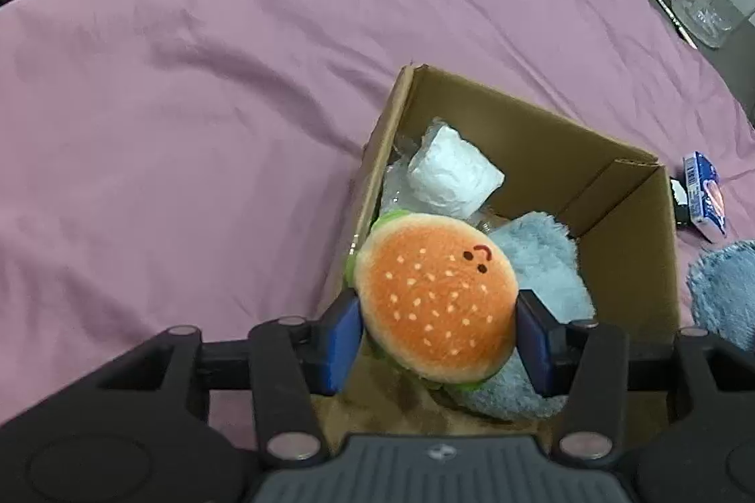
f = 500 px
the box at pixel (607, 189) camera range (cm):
27.9
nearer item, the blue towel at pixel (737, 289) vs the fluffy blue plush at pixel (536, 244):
blue towel
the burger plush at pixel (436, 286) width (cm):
4.3
